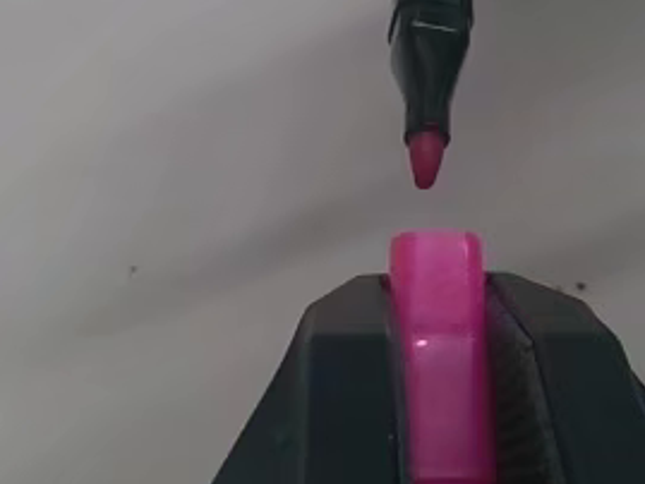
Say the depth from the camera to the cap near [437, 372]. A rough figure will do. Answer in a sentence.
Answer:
It's 88 mm away.
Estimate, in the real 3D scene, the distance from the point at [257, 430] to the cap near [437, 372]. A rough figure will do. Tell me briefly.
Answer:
Around 22 mm.
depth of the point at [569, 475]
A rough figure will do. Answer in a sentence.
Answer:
I'd say 65 mm.
